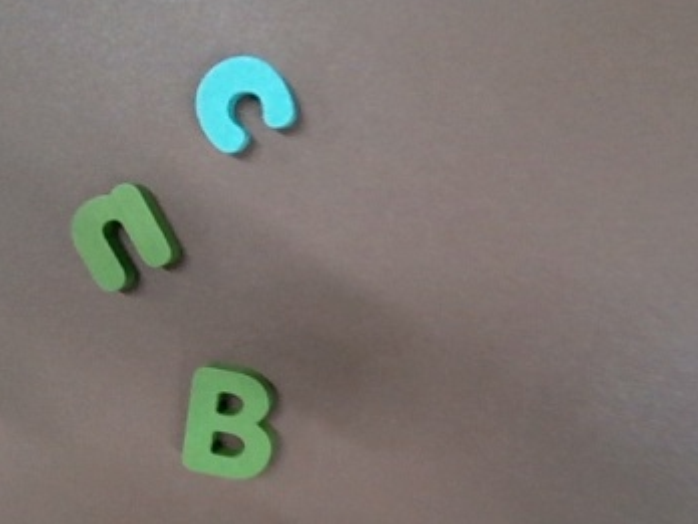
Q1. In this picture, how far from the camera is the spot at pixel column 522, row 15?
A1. About 8.3in.

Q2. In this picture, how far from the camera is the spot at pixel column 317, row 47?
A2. About 8.4in.

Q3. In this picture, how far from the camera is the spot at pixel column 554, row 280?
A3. About 8.5in.

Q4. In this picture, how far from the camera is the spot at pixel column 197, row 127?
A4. About 8.6in.

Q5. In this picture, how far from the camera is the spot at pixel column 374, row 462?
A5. About 8.8in.

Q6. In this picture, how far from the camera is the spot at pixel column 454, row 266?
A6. About 8.5in.

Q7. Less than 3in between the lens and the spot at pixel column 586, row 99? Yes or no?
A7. No.

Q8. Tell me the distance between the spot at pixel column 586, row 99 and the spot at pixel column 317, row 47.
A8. About 2.9in.

